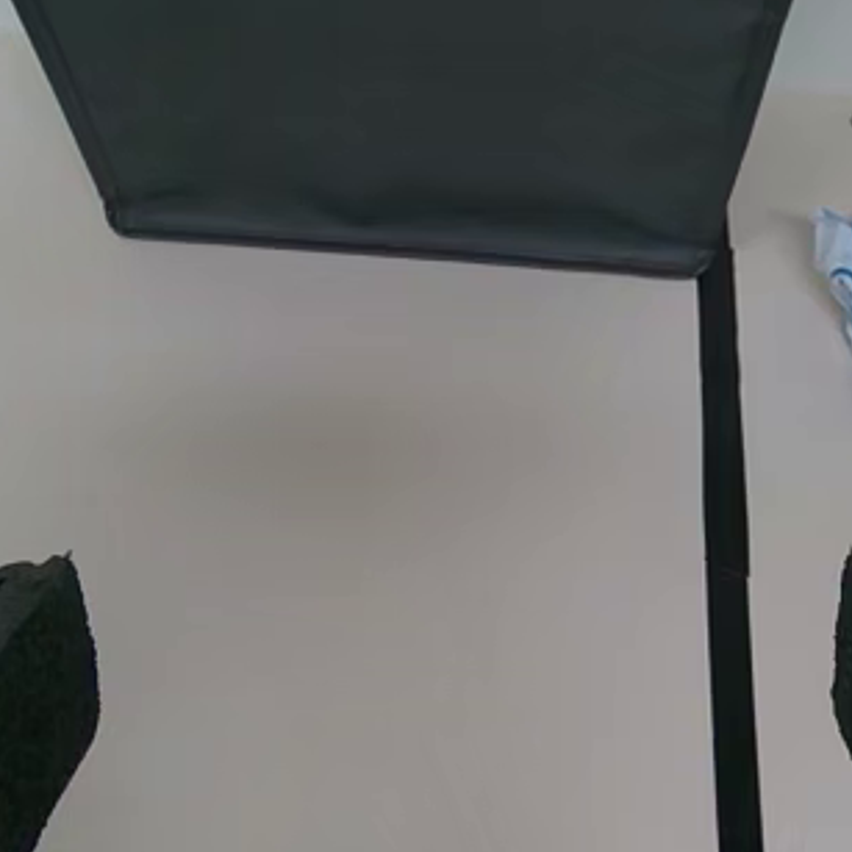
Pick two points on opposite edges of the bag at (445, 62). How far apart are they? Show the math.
Actual span ≈ 29.3 cm
Endpoints: (43, 62), (770, 62)
Span in the image = 770 - 43 = 727 px
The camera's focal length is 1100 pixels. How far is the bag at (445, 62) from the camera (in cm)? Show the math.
Distance = focal length · actual span / span in the image = 1100 · 29.3 / 727 = 44.3 cm
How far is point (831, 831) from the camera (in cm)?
42.9
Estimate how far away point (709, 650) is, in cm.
45.7
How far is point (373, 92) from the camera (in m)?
0.448
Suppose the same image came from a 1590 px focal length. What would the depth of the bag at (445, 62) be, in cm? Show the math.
Distance = focal length · actual span / span in the image = 1590 · 29.3 / 727 = 64.1 cm
